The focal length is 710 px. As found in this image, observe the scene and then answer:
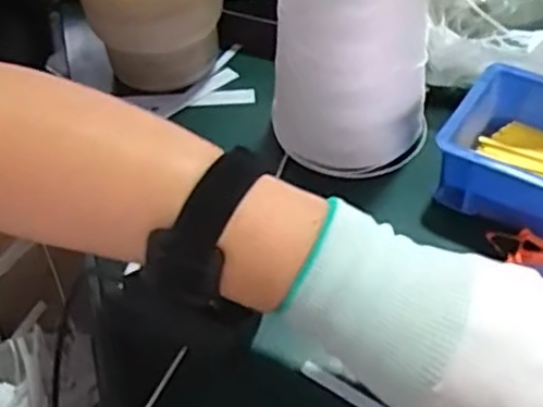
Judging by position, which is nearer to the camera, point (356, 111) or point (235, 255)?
point (235, 255)

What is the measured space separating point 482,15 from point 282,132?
200 millimetres

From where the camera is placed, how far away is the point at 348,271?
31.1cm

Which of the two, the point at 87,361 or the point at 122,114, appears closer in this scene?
the point at 122,114

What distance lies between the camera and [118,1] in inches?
19.13

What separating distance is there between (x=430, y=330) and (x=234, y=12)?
34.9cm

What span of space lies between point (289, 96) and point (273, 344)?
0.553 feet

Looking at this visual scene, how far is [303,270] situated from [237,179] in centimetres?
5.2

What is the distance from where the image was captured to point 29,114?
12.43 inches

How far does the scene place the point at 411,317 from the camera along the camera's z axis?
0.307 meters

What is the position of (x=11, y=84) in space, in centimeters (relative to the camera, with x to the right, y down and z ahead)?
(-12.2, -5.6, 32.3)

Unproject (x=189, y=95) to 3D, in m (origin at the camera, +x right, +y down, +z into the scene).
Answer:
(-0.066, -0.087, 0.559)

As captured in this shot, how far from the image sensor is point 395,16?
41.2cm

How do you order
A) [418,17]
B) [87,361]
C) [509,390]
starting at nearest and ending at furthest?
[509,390] → [418,17] → [87,361]

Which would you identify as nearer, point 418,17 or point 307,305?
point 307,305

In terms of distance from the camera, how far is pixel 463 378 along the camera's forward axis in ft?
0.980

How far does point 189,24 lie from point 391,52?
0.529ft

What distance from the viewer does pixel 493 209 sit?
45.0cm

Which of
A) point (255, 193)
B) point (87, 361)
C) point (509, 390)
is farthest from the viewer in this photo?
point (87, 361)

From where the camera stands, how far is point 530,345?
303mm

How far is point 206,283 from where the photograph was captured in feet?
1.070

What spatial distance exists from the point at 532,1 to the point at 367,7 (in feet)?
0.777

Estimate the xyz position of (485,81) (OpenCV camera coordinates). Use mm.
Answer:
(140, -81, 468)
